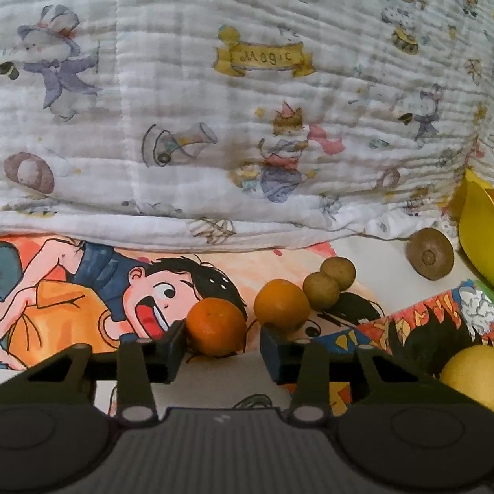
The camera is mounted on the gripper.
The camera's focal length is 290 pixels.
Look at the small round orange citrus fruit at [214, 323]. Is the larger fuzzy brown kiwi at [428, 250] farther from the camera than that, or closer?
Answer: Farther.
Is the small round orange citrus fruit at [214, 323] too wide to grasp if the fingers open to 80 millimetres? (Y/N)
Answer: N.
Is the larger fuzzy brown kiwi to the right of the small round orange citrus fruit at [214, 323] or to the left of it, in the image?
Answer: Right.
